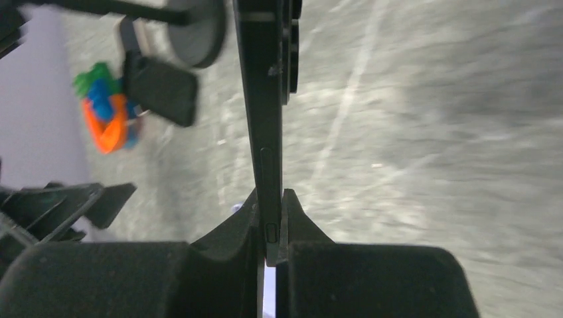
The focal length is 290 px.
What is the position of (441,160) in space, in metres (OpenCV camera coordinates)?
(0.117, 0.002, 0.216)

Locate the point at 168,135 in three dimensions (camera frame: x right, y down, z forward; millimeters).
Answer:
(-180, -34, 439)

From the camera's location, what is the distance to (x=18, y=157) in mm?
621

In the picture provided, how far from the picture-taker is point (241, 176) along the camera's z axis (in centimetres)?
35.6

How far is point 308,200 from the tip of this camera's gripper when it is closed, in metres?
0.155

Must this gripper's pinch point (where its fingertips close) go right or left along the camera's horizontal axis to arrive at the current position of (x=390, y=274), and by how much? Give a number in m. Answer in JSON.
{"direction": "right", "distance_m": 0.017}

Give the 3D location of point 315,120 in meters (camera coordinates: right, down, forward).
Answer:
(0.027, -0.036, 0.276)

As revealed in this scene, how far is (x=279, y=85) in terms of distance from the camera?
0.068 m

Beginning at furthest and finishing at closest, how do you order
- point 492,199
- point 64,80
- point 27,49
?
1. point 64,80
2. point 27,49
3. point 492,199

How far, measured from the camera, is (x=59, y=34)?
2.083 feet

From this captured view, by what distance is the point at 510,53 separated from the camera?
0.180m

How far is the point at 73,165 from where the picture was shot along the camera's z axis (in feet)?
2.304

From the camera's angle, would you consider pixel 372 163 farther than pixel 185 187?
No

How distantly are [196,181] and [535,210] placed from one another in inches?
14.71

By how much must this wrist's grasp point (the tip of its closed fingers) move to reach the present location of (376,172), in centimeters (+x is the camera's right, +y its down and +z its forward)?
(8.3, -0.6, 10.0)

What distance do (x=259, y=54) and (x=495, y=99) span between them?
0.629 ft

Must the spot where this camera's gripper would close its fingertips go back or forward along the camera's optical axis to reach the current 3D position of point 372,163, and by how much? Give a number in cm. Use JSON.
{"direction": "forward", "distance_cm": 10.0}

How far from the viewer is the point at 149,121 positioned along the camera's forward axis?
467 mm

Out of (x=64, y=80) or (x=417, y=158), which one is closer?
(x=417, y=158)

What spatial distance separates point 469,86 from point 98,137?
1.842 ft

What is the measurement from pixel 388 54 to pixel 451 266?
221 millimetres

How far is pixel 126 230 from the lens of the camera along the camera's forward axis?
61.7cm

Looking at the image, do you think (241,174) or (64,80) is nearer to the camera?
(241,174)

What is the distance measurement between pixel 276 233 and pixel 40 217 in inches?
13.58

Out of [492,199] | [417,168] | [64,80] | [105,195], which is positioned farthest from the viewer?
[64,80]

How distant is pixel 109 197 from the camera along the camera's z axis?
0.410m
